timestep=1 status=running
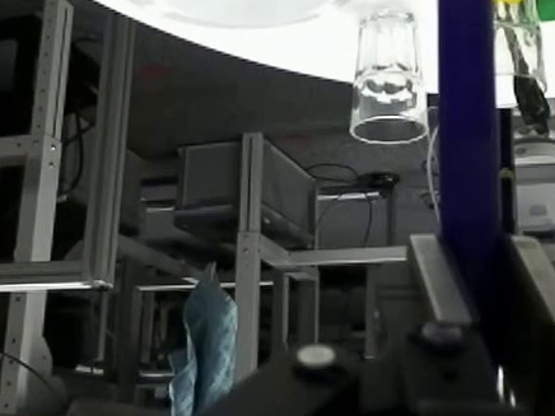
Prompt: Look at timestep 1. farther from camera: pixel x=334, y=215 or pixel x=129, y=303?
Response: pixel x=334, y=215

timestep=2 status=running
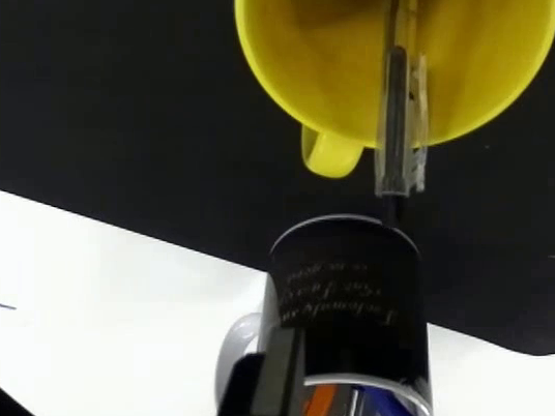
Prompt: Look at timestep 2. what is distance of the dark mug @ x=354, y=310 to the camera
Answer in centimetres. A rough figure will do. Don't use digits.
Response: thirty-four centimetres

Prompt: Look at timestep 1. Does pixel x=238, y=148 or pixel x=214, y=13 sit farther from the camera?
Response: pixel x=238, y=148

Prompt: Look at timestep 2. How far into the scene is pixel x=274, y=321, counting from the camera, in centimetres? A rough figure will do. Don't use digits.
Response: thirty-five centimetres

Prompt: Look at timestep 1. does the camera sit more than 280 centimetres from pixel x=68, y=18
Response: no

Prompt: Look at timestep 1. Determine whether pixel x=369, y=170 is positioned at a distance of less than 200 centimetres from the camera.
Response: no

